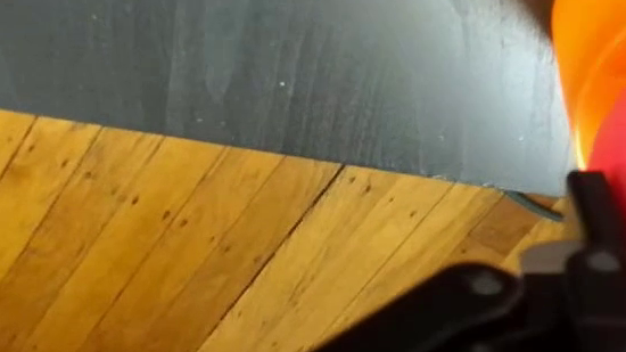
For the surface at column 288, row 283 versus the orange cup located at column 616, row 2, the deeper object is the surface at column 288, row 283.
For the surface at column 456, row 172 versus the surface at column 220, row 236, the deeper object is the surface at column 220, row 236.
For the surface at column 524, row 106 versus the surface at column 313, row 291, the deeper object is the surface at column 313, row 291.
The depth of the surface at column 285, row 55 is 0.297 m.
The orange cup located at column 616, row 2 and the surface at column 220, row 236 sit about 0.706 m from each other.
